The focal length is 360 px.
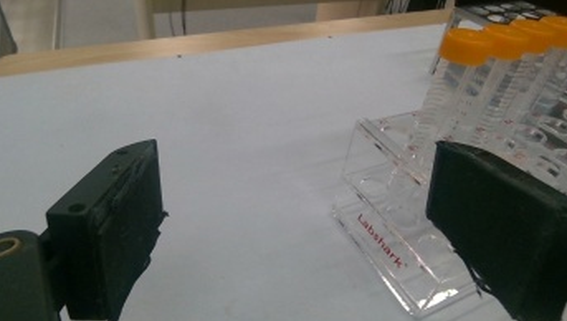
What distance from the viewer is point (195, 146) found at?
277mm

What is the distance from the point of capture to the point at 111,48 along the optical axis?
0.436 m

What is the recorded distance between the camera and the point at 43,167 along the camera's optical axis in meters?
0.240

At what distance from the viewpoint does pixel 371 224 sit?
0.696ft

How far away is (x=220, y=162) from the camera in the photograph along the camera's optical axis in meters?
0.266

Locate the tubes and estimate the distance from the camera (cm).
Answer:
(519, 73), 19.8 cm

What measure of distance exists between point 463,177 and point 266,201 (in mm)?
163

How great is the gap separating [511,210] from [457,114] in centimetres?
13.8

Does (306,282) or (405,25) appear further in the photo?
(405,25)

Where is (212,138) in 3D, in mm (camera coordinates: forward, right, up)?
(288, -58, 18)

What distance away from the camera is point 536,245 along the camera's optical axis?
7.1cm

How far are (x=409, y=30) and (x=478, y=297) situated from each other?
0.419 metres

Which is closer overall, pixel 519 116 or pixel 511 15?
pixel 519 116

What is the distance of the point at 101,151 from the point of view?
260 millimetres

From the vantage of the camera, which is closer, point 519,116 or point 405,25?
point 519,116

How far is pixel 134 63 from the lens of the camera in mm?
371

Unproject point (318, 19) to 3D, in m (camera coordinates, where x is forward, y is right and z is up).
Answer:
(2.394, 0.227, 0.941)
